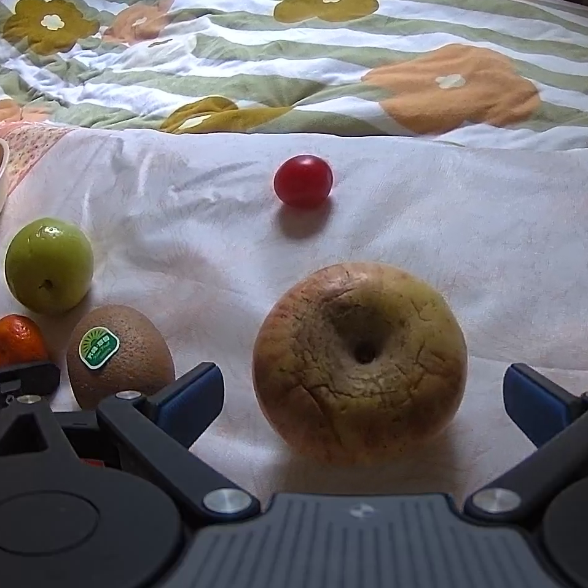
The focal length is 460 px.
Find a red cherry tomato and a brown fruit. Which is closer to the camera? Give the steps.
Red cherry tomato: at (301, 182), depth ≈ 24.7 cm
Brown fruit: at (360, 357), depth ≈ 13.7 cm
Depths: 13.7 < 24.7
Closer: brown fruit
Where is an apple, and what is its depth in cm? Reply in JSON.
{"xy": [49, 257], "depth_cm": 19.7}
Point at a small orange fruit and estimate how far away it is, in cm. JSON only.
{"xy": [15, 341], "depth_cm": 17.8}
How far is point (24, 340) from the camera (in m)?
0.182
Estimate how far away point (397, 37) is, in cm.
81.6
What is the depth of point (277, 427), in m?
0.136
